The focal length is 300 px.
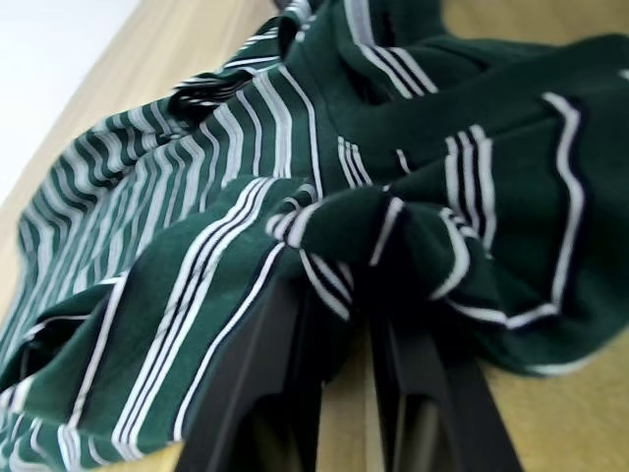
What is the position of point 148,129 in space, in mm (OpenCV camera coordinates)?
(-134, -95, 231)

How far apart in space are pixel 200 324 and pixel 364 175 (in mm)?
84

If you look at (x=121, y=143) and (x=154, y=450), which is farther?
(x=121, y=143)

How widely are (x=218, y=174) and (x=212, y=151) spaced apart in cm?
2.0

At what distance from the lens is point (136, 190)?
0.223 m

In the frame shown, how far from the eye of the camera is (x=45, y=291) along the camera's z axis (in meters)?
0.232

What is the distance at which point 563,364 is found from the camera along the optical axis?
0.076 metres

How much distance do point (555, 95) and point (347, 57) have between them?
8.3 cm

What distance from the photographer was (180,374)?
11.2 centimetres

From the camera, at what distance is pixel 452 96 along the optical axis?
110 mm

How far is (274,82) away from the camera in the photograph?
16.3 cm

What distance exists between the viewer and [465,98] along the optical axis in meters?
0.108

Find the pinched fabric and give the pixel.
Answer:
(369, 222)

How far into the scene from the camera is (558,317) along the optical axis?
78 mm

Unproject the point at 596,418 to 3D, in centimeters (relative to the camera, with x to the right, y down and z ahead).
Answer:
(6.4, 3.9, 6.8)

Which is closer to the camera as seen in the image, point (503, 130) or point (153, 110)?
point (503, 130)

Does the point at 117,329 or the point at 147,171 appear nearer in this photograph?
the point at 117,329
